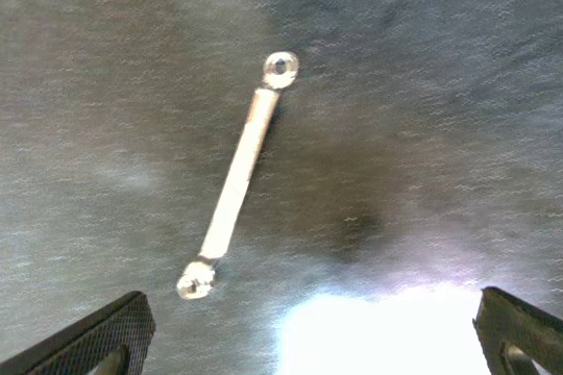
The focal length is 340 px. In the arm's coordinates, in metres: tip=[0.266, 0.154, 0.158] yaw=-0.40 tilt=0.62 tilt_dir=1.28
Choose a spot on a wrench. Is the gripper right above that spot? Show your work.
Wrench: at (282, 64)
Spot straight below the gripper: (335, 269)
Gap right in the picture ≈ -0.045 m
Gap up in the picture ≈ 0.159 m
Picture right, in the arm's axes = (cos(yaw), sin(yaw)) = (cos(-0.40), sin(-0.40)) = (0.921, -0.389)
Picture up, in the arm's axes = (-sin(yaw), cos(yaw)) = (0.389, 0.921)
Move = gap right × picture right + gap up × picture up = -0.045 × (0.921, -0.389) + 0.159 × (0.389, 0.921) = (0.020, 0.164) m
Goal = tip + move = (0.266, 0.154) + (0.020, 0.164) = (0.286, 0.318) m
Length of the move = √(0.020² + 0.164²) = 0.165 m
Lined up (within 0.02 m)? 0.165 ≥ 0.02, so no
